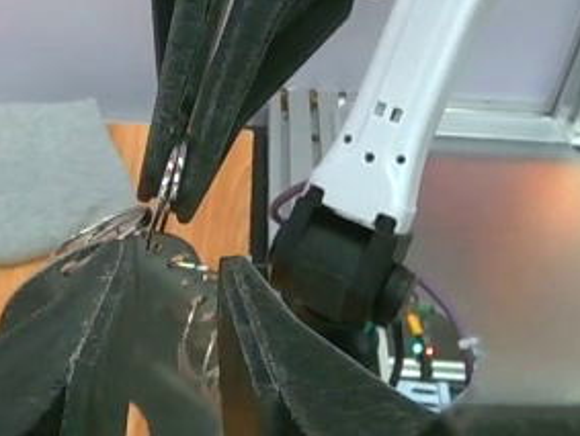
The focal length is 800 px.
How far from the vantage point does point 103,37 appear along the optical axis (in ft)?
2.540

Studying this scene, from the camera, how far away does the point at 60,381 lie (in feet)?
0.272

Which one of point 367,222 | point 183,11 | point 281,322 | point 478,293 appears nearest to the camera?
point 281,322

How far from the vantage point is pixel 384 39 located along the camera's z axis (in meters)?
0.501

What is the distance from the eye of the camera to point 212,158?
15.2 cm

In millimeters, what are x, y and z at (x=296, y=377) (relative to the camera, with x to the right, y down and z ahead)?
(0, 17, 88)

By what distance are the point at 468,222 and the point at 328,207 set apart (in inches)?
10.22

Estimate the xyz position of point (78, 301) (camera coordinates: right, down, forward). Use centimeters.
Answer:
(-2.9, 1.2, 11.0)

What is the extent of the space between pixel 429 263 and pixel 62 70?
41.1 cm

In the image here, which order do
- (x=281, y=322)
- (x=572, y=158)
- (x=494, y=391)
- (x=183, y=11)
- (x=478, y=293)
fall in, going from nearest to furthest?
(x=281, y=322) < (x=183, y=11) < (x=494, y=391) < (x=478, y=293) < (x=572, y=158)

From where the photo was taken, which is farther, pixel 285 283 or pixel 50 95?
pixel 50 95

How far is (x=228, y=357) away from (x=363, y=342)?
45.1 cm

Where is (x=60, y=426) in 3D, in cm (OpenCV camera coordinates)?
(-2.1, 1.9, 7.3)

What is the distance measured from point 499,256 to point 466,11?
28.0cm

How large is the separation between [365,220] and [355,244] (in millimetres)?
16

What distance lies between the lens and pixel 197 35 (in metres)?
0.146

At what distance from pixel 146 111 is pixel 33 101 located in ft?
0.399

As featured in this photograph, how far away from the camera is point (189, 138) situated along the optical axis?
15.0 centimetres

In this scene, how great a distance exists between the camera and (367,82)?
0.504m

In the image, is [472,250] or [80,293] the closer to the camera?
[80,293]

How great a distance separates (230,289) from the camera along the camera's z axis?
12.1 centimetres

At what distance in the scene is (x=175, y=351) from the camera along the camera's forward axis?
150 millimetres

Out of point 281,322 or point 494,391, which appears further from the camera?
point 494,391
